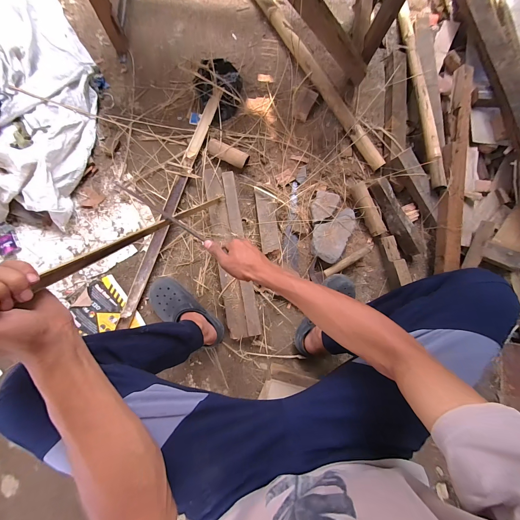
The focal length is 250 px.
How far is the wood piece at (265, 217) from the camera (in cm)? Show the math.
Edge pixels: (260, 189), (270, 253)
Actual span ~ 21.7 cm
Span in the image = sqrt((270 - 260)**2 + (253 - 189)**2) = 65 px
Distance = focal length * actual span / span in the image = 250 * 21.7 / 65 = 83.5 cm
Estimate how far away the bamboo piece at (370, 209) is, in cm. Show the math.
Edge pixels: (354, 183), (381, 236)
Actual span ~ 19.7 cm
Span in the image = sqrt((381 - 354)**2 + (236 - 183)**2) = 59 px
Distance = focal length * actual span / span in the image = 250 * 19.7 / 59 = 83.5 cm
